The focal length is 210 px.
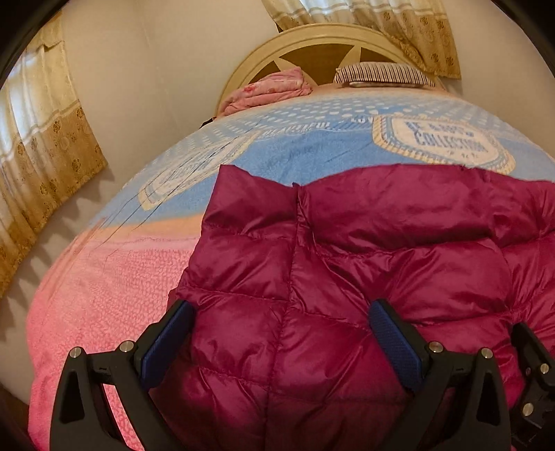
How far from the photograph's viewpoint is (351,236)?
111 mm

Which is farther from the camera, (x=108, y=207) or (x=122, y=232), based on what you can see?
(x=108, y=207)

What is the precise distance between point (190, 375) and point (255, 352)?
0.035 metres

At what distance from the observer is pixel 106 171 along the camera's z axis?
1142 millimetres

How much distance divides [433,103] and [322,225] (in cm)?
80.7

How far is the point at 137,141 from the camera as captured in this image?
136.2 cm

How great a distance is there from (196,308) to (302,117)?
0.596 m

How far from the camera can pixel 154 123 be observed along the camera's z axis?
149.6 cm

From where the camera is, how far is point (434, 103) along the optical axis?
511 millimetres

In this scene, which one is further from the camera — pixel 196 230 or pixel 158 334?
pixel 196 230

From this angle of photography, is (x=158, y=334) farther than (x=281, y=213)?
No

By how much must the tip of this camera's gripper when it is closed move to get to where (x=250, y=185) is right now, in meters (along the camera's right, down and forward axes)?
(-0.019, -0.070, 0.003)

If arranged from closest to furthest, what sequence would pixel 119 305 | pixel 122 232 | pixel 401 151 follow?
1. pixel 119 305
2. pixel 401 151
3. pixel 122 232

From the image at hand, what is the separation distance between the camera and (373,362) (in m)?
0.074

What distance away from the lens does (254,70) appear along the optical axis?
4.225 ft

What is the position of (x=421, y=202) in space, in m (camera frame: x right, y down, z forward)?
(0.074, -0.019, 0.092)

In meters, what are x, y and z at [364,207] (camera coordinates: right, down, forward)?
(0.045, -0.017, 0.107)

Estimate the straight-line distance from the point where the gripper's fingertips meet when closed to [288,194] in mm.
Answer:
65

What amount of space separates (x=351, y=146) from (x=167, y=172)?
0.469 meters

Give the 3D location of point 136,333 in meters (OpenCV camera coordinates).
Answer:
(-0.133, 0.087, 0.151)

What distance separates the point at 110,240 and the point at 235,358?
15.04 inches

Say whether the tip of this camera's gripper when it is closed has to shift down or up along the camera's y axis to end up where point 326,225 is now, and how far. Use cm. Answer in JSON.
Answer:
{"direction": "up", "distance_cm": 4.3}

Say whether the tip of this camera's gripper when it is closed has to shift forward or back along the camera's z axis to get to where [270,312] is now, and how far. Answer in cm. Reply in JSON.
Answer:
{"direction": "back", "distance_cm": 3.6}

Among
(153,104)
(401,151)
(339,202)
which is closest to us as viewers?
(339,202)

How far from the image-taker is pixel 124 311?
17.4cm

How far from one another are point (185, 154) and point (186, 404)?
0.694m

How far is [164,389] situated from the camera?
0.228ft
